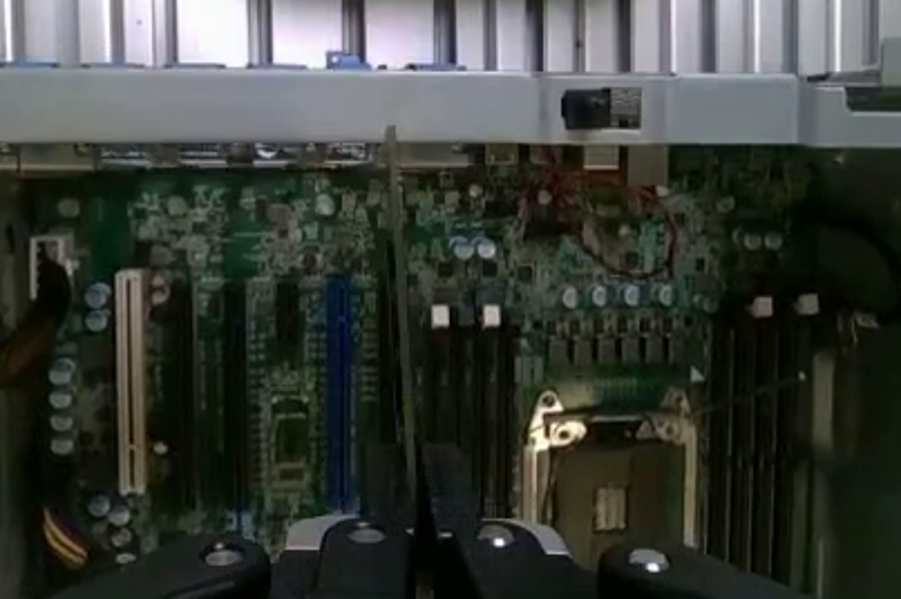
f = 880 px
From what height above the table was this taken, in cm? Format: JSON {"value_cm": 37.7}
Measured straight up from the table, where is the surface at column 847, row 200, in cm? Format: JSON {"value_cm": 4.6}
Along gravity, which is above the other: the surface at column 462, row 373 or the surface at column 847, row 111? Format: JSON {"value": "surface at column 847, row 111"}
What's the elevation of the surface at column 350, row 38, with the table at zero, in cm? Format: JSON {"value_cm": 0.0}
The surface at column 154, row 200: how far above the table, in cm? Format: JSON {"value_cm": 1.9}
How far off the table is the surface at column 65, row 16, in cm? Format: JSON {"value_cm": 0.0}
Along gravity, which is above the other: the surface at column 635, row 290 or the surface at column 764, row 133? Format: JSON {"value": "surface at column 764, row 133"}
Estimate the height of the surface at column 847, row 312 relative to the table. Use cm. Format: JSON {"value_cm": 4.6}
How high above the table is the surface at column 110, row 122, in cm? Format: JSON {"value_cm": 17.3}
